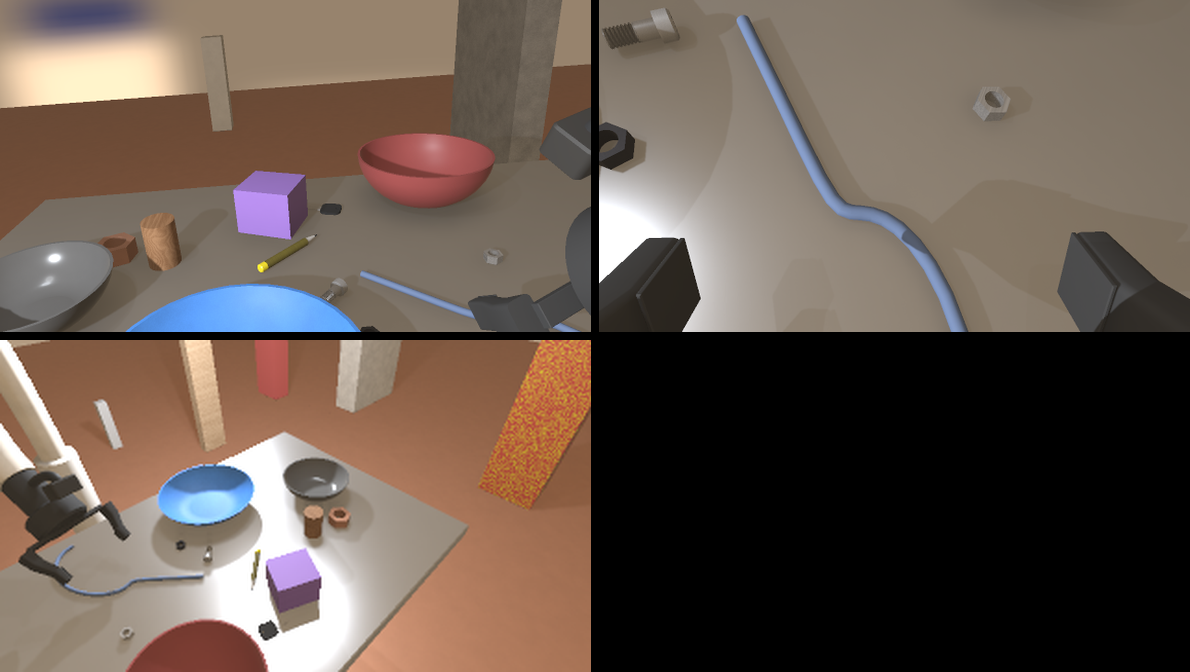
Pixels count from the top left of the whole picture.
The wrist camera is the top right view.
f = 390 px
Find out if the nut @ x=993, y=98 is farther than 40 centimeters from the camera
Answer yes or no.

No.

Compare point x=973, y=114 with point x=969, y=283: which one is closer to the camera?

Point x=969, y=283.

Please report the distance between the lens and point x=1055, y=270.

17.5 centimeters.

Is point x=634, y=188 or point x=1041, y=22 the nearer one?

Point x=634, y=188.

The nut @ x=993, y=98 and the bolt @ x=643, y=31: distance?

17.5 centimeters.

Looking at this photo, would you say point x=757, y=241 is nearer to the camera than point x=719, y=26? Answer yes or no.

Yes.

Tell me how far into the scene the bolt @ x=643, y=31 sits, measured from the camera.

18.3 centimeters.

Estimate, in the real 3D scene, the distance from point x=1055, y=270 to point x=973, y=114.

8.6 centimeters.

